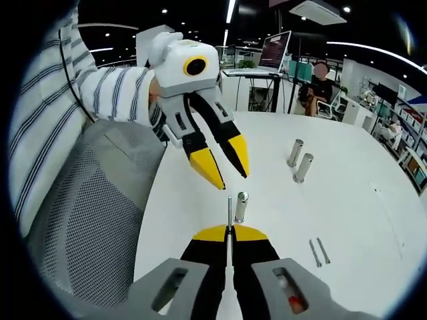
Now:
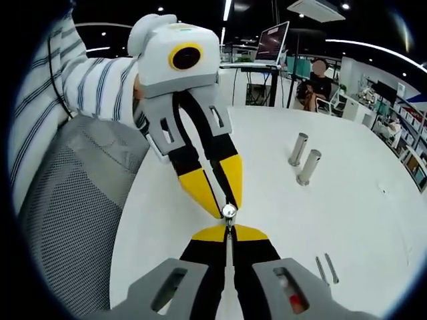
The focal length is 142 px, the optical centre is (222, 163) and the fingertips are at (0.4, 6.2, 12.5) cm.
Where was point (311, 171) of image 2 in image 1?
[305, 170]
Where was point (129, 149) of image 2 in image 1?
[147, 151]
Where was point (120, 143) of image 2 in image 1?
[138, 145]
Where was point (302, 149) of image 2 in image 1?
[298, 152]
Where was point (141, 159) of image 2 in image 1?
[158, 161]
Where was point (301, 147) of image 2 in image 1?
[298, 151]
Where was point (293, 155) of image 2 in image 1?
[290, 157]
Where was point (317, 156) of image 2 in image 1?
[309, 158]
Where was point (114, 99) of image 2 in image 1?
[130, 102]
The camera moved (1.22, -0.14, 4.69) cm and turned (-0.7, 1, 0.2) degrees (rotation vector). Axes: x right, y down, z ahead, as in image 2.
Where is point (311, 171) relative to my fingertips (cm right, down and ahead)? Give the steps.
Same point in image 1: (305, 170)
Lens distortion: too large to triangulate
Depth by eye ≈ 19.8 cm
Right of the camera ≈ 14.4 cm
Down from the camera ≈ 1.2 cm
Offset = (right, down, depth) - fingertips = (14.4, 1.2, 19.8) - (0.4, 6.2, 12.5) = (14.0, -5.0, 7.3) cm
Between the fingers? no
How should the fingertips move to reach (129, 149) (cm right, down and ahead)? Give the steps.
Same point in image 1: (147, 151)
Lens distortion: too large to triangulate
Depth by eye ≈ 25.7 cm
Right of the camera ≈ -20.1 cm
Down from the camera ≈ -3.1 cm
Offset = (right, down, depth) - fingertips = (-20.1, -3.1, 25.7) - (0.4, 6.2, 12.5) = (-20.5, -9.3, 13.2) cm
Between the fingers? no
